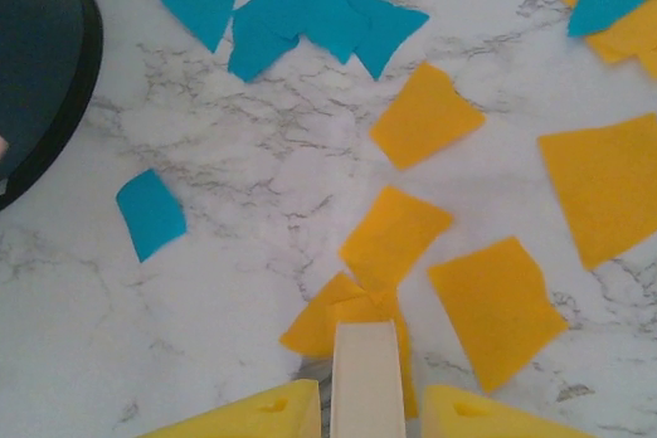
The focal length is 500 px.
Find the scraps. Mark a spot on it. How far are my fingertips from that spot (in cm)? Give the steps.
Where the fingertips would meet: at (371, 406), depth ≈ 9.3 cm
Scraps: at (621, 180), depth ≈ 22.0 cm
Forward = object depth - fingertip depth = 22.0 - 9.3 = 12.7 cm
Right of the fingertips ≈ 11.2 cm
Down from the fingertips ≈ -5.2 cm
Distance = sqrt(forward^2 + right^2 + down^2) = sqrt(12.7^2 + 11.2^2 + (-5.2)^2) = 17.7 cm
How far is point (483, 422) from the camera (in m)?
0.072
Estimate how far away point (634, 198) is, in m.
0.216
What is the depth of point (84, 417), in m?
0.275
